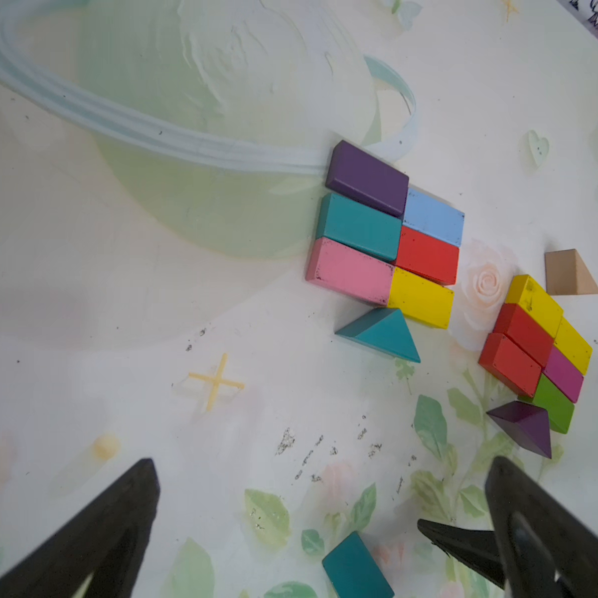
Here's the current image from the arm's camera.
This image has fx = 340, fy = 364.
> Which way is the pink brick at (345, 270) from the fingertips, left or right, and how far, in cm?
1.3 to the right
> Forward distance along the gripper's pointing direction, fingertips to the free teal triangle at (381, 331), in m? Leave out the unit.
0.124
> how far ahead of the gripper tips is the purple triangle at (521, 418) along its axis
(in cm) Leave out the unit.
14.3
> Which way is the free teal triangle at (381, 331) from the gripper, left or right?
right
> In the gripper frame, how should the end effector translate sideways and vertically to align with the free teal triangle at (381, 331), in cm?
3.7 to the right, 3.5 down
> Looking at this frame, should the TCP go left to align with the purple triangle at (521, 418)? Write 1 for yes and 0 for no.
0
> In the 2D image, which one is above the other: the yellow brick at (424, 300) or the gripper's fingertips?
the yellow brick at (424, 300)
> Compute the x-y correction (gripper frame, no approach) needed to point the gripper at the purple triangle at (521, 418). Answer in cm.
16.4 to the right, 13.0 down
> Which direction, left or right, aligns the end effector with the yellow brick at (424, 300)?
right
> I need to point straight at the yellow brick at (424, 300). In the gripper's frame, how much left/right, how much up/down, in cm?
7.5 to the right, 3.5 down
